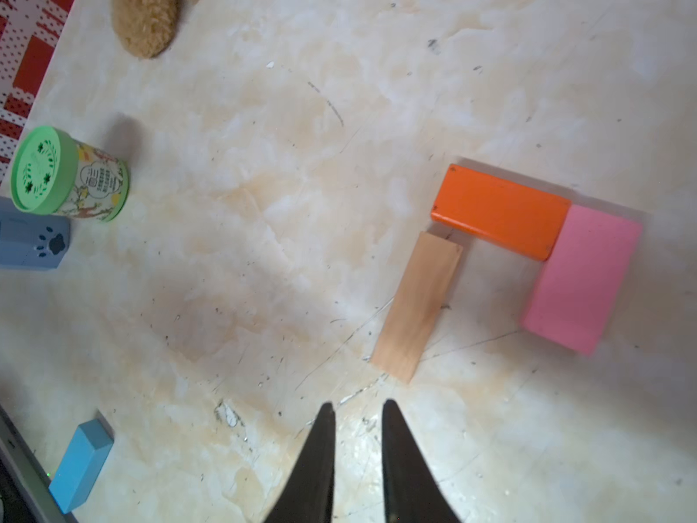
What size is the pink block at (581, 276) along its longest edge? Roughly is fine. My estimate is 59 mm.
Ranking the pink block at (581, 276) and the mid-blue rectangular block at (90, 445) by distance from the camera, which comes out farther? the mid-blue rectangular block
